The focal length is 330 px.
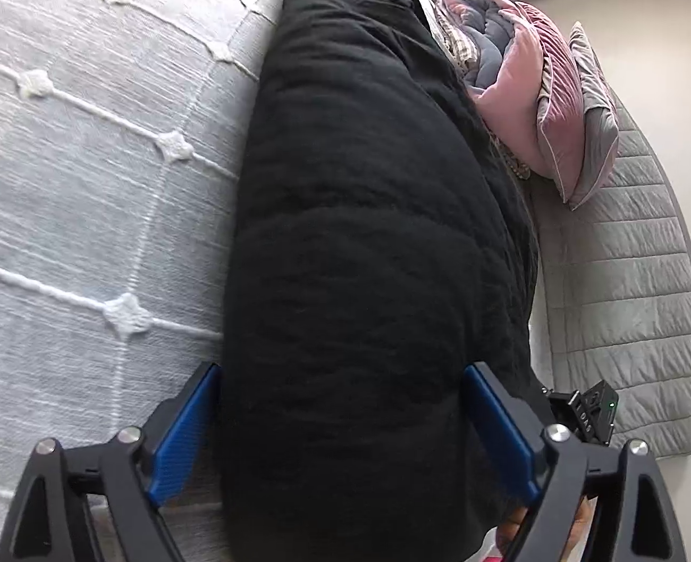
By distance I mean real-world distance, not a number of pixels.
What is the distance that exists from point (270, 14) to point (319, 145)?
0.167m

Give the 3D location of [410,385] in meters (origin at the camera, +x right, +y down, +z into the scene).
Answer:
(0.021, 0.034, 0.102)

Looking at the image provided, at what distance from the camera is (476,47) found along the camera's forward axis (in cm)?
70.5

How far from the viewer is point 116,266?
0.097m

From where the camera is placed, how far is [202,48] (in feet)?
0.441

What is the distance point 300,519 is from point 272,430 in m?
0.032

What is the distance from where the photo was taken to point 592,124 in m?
0.647

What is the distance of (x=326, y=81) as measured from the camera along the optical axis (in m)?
0.121

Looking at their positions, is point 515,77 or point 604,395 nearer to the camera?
point 604,395

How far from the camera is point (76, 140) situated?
3.34 inches

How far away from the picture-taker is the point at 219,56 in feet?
0.470

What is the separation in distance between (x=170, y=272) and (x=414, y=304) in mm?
91

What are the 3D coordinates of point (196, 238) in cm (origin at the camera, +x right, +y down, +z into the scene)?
(-6.1, -1.8, 12.5)

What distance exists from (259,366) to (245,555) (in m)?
0.078

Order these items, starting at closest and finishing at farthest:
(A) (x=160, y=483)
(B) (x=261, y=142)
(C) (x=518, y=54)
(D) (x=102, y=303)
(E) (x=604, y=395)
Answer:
1. (A) (x=160, y=483)
2. (D) (x=102, y=303)
3. (B) (x=261, y=142)
4. (E) (x=604, y=395)
5. (C) (x=518, y=54)

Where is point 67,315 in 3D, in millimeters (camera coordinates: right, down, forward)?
(-91, 11, 79)

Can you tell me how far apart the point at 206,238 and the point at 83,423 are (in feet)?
0.290

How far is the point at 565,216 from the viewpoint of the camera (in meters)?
0.949

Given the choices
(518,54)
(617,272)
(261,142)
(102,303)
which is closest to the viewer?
(102,303)

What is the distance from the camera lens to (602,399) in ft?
0.788

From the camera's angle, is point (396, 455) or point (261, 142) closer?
point (396, 455)

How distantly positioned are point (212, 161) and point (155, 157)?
29 millimetres

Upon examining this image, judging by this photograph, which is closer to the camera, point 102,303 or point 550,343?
point 102,303
